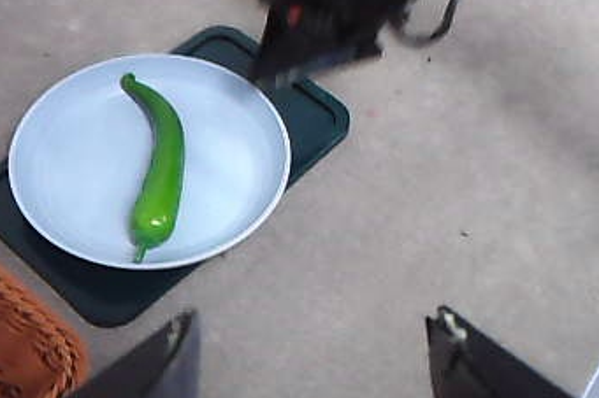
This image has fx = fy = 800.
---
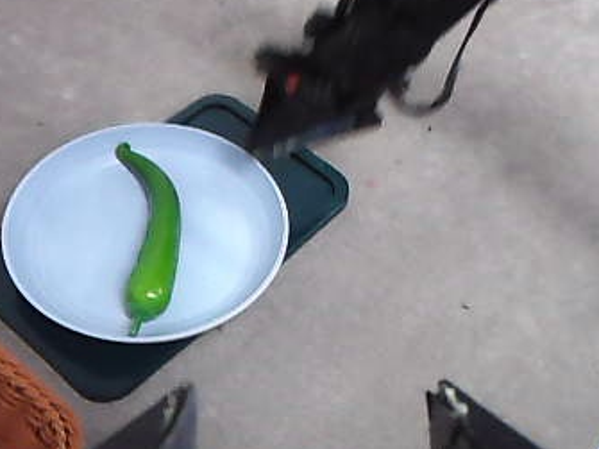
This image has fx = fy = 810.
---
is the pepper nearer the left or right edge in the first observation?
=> left
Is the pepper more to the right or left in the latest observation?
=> left
